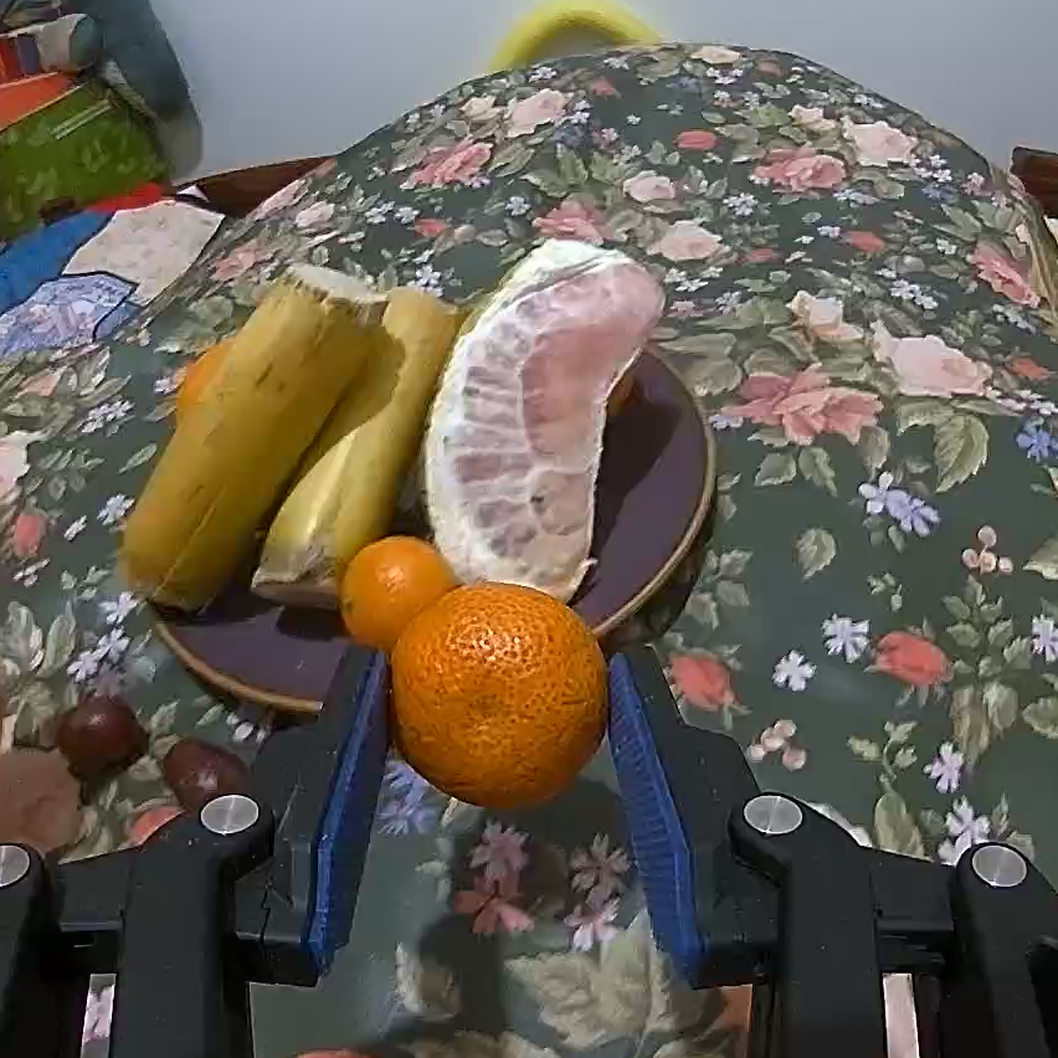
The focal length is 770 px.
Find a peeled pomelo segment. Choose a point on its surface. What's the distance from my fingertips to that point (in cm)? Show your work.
Where the fingertips would meet: at (497, 697), depth ≈ 12.9 cm
Peeled pomelo segment: at (517, 415), depth ≈ 21.3 cm
Ahead = object depth - fingertip depth = 21.3 - 12.9 = 8.4 cm
Right of the fingertips ≈ 0.6 cm
Down from the fingertips ≈ -5.6 cm
Total distance = sqrt(ahead^2 + right^2 + down^2) = sqrt(8.4^2 + 0.6^2 + (-5.6)^2) = 10.1 cm
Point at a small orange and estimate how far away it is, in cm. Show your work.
Pixel: (497, 678)
Edge pixels: (498, 584), (498, 809)
Size in pixels = 809 - 584 = 225 px
Physical size ≈ 3.5 cm
Depth = focal length * physical size / size in pixels = 770 * 3.5 / 225 = 12.0 cm
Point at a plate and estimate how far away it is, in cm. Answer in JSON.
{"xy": [255, 650], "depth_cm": 21.5}
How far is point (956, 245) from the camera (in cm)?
37.4
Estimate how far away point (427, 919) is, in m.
0.154
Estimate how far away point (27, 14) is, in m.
1.218
